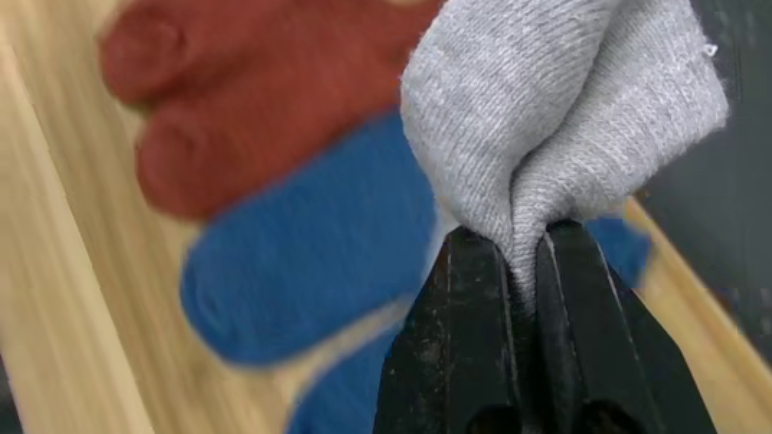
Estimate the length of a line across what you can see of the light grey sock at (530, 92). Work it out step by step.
Physical span: about 4.4 cm
Edge pixels: (441, 13), (637, 188)
Span in the image = sqrt((637 - 441)^2 + (188 - 13)^2) = 263 px
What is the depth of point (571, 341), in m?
0.065
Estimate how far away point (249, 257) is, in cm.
27.1
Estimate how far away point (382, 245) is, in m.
0.270
